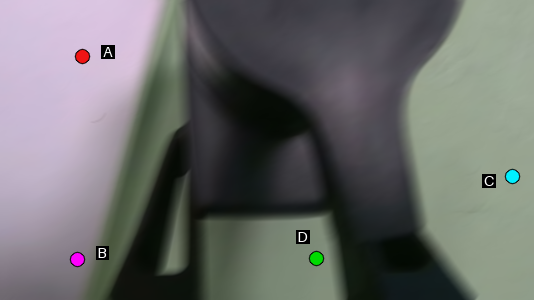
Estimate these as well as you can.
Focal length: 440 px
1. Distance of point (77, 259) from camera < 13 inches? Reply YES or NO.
YES.
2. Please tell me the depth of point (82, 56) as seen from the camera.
8 inches.
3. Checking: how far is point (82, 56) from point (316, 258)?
5 inches.
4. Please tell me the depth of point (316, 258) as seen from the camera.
7 inches.
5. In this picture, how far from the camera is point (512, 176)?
7 inches.
